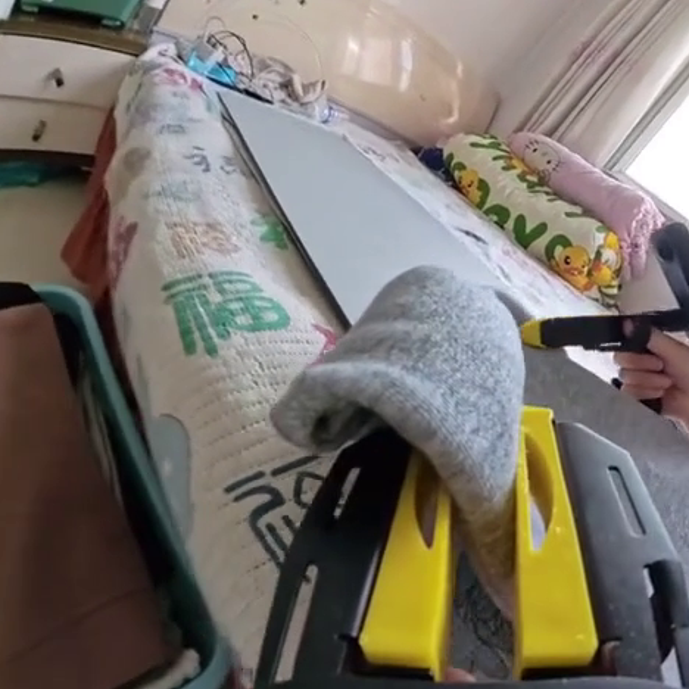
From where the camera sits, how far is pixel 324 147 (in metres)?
1.074

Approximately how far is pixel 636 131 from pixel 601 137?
1.070ft

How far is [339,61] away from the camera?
6.245ft

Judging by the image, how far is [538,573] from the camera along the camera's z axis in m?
0.061

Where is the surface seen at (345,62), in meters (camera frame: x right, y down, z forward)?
(-0.097, -1.444, 1.923)

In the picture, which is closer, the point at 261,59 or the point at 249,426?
the point at 249,426

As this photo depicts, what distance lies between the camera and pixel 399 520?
3.20 inches

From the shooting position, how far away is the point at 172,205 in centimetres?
49.9

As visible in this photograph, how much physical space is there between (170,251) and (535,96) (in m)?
2.629

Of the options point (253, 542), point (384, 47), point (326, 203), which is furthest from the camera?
point (384, 47)

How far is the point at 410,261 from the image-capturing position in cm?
61.9

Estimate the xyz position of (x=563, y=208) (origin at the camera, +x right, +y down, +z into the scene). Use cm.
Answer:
(87.8, -60.8, 153.4)

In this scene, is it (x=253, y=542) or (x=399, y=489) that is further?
(x=253, y=542)

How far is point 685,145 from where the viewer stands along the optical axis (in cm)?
171.0

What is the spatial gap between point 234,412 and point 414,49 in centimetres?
248.1

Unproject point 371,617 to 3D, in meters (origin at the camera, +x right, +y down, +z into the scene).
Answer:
(0.002, 0.047, 0.062)

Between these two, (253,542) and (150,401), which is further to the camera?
(150,401)

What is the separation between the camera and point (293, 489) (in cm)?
24.3

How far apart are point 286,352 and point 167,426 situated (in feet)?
0.346

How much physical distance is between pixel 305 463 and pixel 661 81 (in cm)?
274.3

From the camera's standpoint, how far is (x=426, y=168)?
1895mm

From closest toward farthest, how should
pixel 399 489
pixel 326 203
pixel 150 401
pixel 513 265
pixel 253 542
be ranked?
pixel 399 489 < pixel 253 542 < pixel 150 401 < pixel 326 203 < pixel 513 265

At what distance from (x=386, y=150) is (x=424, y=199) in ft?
2.040
